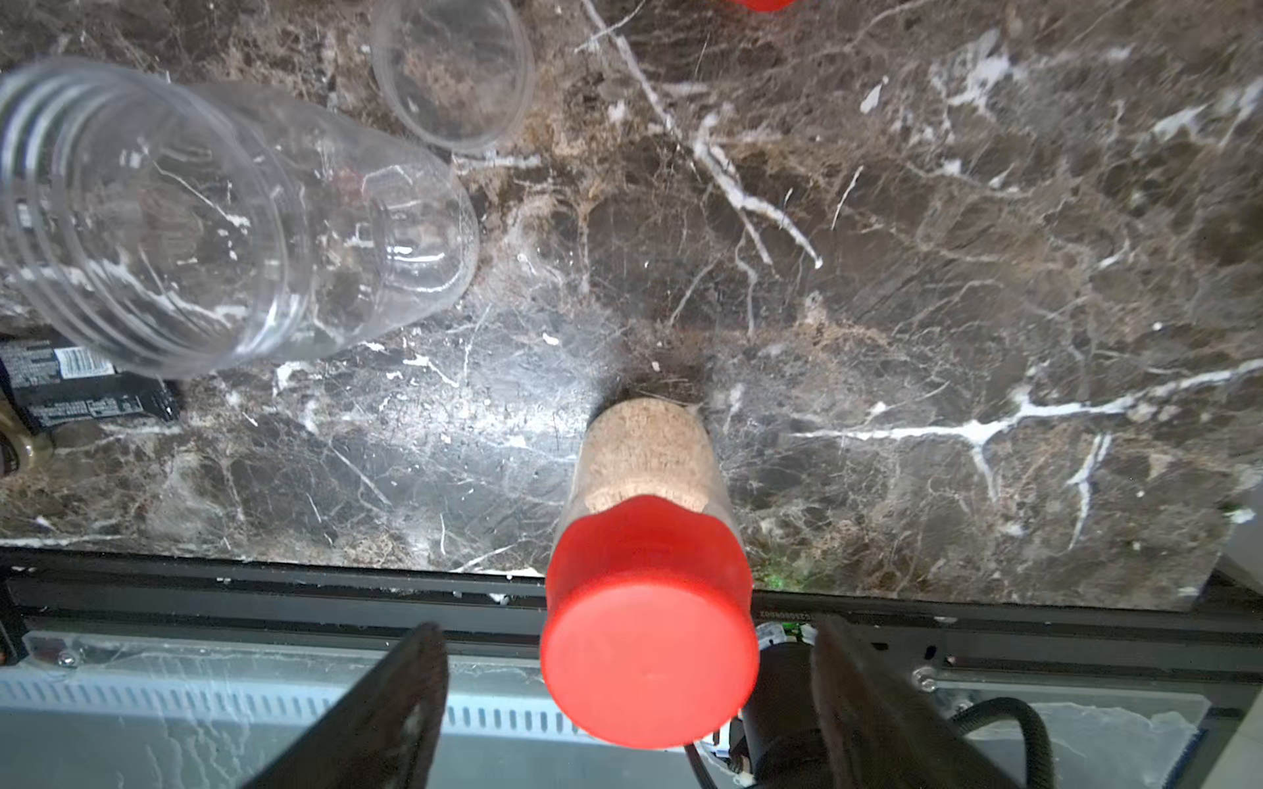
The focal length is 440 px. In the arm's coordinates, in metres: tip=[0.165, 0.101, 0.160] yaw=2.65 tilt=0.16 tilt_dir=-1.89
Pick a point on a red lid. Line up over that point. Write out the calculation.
Red lid: pixel (651, 647)
Going straight down, the gripper lands at: (636, 537)
Error right in the picture ≈ 0.004 m
Error up in the picture ≈ -0.025 m
Picture right, in the arm's axes = (cos(yaw), sin(yaw)) = (cos(2.65), sin(2.65)) = (-0.882, 0.472)
Picture up, in the arm's axes = (-sin(yaw), cos(yaw)) = (-0.472, -0.882)
Move = error right × picture right + error up × picture up = 0.004 × (-0.882, 0.472) + (-0.025) × (-0.472, -0.882) = (0.008, 0.024) m
Goal = tip + move = (0.165, 0.101) + (0.008, 0.024) = (0.173, 0.125) m
Distance to move = √(0.008² + 0.024²) = 0.025 m
Already lined up (within 0.02 m)? 0.025 ≥ 0.02, so no
